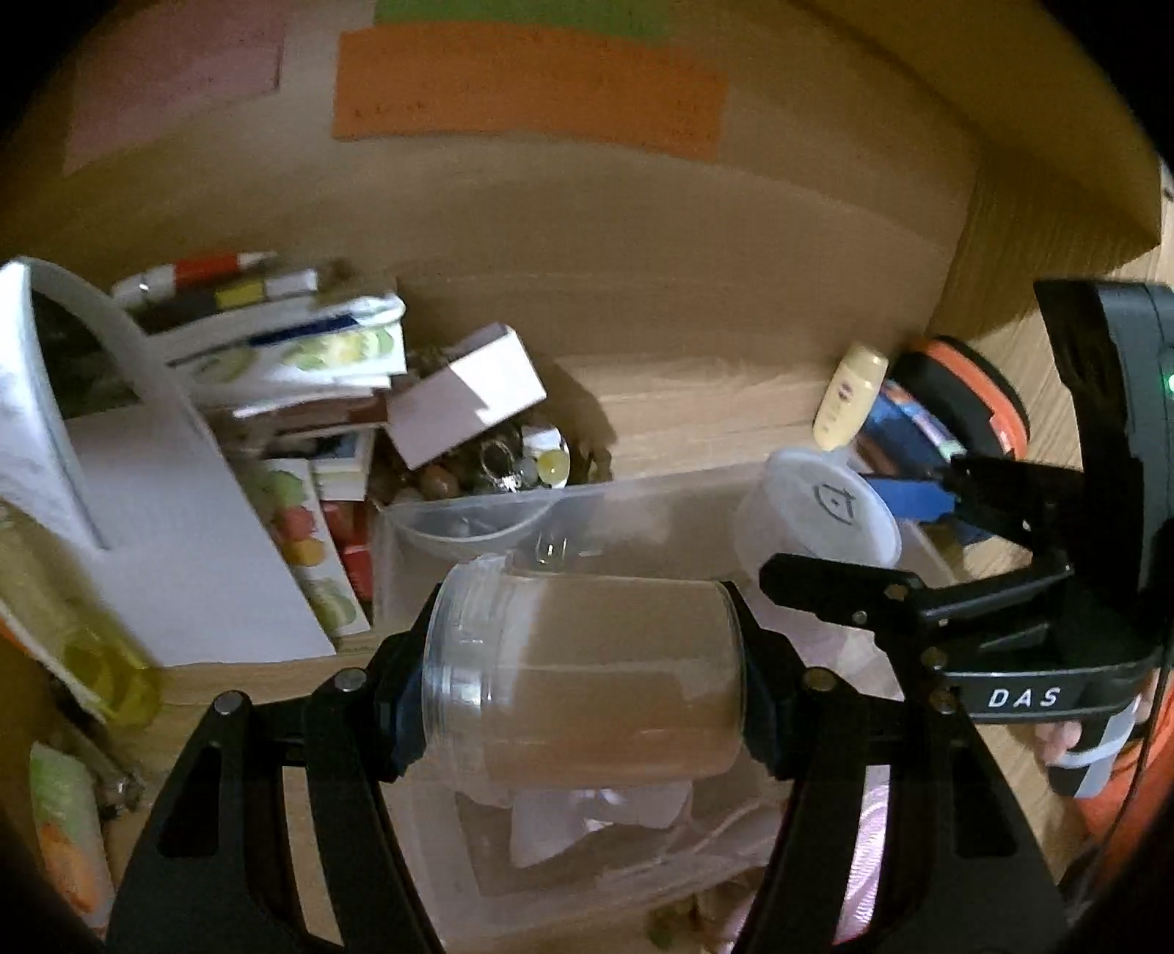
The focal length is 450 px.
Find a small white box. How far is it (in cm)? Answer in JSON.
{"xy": [470, 393], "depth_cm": 18.9}
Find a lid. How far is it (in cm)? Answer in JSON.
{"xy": [830, 507], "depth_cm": 14.9}
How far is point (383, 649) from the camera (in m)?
0.083
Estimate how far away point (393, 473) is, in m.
0.199
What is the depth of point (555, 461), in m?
0.230
